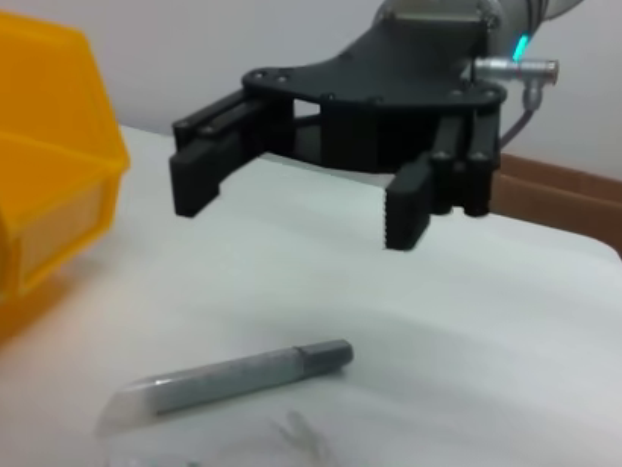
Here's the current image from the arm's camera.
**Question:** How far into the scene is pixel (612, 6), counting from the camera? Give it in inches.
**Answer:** About 103.5 inches.

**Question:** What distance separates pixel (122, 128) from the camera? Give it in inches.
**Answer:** About 31.2 inches.

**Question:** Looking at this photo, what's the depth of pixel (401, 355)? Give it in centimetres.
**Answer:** About 46.9 centimetres.

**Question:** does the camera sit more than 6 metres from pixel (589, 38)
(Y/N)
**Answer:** N.

